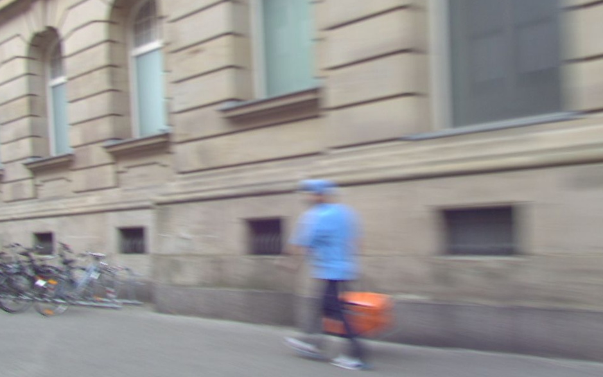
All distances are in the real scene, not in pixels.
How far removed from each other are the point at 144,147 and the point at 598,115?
8.01 m

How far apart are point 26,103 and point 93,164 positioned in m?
3.22

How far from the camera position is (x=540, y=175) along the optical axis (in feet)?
18.9

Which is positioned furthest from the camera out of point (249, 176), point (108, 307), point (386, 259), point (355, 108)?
point (108, 307)

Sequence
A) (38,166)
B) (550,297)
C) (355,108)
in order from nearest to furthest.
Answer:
(550,297) < (355,108) < (38,166)

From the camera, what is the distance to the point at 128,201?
11.8 m

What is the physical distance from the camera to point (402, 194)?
6.70m

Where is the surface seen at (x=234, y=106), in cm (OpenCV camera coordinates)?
(-92, -110, 902)

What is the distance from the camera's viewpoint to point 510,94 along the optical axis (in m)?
6.77

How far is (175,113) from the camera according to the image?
10.1 metres

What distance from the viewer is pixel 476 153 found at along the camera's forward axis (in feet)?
20.5

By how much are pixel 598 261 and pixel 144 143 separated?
8.19 metres

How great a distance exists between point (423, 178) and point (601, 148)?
1.71 m

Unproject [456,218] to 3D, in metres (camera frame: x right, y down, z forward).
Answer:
(1.57, 0.30, 6.45)

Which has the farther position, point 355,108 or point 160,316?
point 160,316

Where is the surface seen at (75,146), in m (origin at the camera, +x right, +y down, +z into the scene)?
(-4.68, -0.82, 13.40)

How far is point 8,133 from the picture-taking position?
50.7ft

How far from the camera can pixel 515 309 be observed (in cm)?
582

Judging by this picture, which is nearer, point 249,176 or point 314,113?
point 314,113

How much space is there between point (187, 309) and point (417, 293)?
4.14m

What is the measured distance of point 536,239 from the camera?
18.9 feet

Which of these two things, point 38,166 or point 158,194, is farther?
point 38,166

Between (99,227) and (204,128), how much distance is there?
392cm
